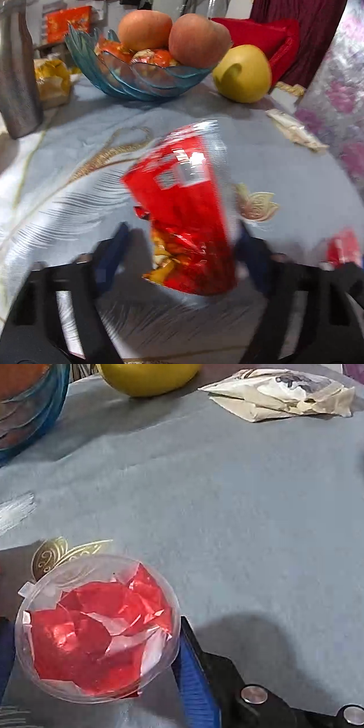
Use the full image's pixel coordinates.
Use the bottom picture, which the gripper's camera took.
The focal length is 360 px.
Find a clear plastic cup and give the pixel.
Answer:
[97,622]

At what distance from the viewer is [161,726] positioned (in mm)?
139

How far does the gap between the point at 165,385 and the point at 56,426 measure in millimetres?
136

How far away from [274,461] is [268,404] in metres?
0.072

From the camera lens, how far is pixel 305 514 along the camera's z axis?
0.689ft

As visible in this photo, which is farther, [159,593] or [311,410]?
[311,410]

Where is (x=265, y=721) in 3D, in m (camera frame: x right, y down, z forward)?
(0.021, 0.040, 0.076)

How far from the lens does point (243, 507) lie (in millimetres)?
226

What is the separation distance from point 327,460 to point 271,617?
0.136 m

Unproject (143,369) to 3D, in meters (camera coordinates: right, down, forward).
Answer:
(-0.033, -0.181, 0.339)

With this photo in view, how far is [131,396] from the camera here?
0.389 meters

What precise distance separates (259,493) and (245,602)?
85 millimetres

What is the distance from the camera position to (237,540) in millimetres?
208

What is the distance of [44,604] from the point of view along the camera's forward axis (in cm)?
12.5

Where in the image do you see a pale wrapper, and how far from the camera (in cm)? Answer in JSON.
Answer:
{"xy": [284, 395], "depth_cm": 28.6}

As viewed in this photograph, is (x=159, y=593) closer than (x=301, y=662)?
Yes

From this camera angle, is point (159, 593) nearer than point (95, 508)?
Yes

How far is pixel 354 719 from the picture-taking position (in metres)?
0.076

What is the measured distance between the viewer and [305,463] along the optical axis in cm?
24.6
